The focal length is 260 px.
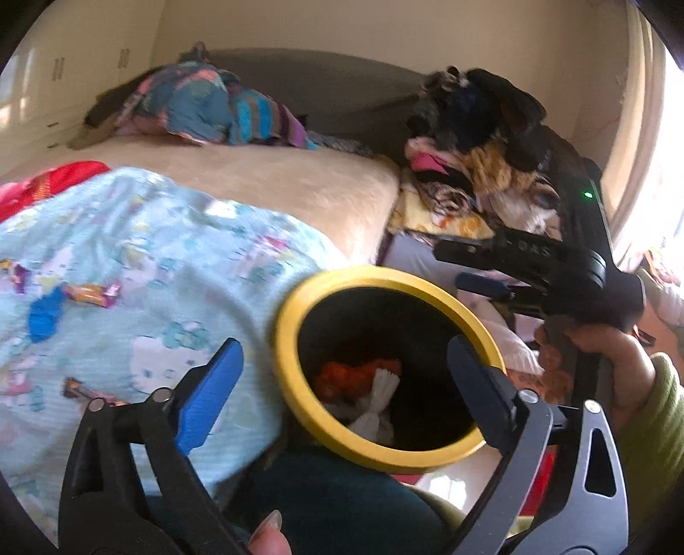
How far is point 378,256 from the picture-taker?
42.63 inches

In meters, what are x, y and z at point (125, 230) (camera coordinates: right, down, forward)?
(-0.323, -0.062, 0.291)

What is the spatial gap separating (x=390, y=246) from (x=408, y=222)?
12.2 centimetres

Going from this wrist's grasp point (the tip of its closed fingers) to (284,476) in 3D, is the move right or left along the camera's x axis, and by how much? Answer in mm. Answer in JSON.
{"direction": "left", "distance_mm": 44}

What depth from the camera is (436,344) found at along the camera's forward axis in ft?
1.193

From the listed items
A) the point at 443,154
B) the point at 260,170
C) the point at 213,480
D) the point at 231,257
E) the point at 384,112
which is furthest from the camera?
the point at 384,112

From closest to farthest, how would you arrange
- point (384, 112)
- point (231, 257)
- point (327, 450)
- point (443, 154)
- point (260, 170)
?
1. point (327, 450)
2. point (231, 257)
3. point (260, 170)
4. point (443, 154)
5. point (384, 112)

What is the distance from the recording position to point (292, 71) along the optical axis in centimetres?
131.8

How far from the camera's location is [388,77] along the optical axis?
47.92 inches

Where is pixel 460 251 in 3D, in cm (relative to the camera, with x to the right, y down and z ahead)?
(8.9, -1.5, 18.4)

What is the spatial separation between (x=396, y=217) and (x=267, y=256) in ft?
2.509

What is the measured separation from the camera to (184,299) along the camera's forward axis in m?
0.254

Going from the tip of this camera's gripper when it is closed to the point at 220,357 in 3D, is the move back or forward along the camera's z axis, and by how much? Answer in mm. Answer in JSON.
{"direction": "back", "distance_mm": 37}

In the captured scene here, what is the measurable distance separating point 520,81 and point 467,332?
1846 millimetres

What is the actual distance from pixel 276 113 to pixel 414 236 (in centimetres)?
80.6

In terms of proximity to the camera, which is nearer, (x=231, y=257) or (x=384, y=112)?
(x=231, y=257)

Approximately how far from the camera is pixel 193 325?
23.1 cm

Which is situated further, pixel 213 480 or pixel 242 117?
pixel 242 117

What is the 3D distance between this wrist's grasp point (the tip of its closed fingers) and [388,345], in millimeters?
308

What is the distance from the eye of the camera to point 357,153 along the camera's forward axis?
1266mm

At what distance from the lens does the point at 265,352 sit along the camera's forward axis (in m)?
0.235

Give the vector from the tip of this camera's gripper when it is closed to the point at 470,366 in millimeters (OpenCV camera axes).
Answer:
(52, 4, -39)

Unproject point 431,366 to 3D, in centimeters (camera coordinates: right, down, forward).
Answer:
(13.7, 14.4, 36.7)

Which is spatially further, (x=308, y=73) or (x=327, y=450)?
(x=308, y=73)

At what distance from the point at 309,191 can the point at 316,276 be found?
40.2cm

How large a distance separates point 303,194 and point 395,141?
1009 millimetres

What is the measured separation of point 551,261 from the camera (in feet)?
0.409
